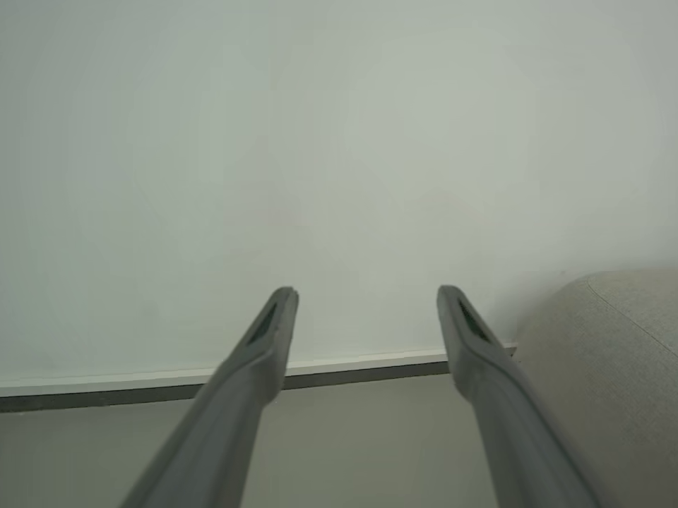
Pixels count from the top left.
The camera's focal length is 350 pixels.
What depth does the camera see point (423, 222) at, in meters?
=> 0.556
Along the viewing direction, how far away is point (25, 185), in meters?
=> 0.435
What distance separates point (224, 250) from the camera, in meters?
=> 0.520
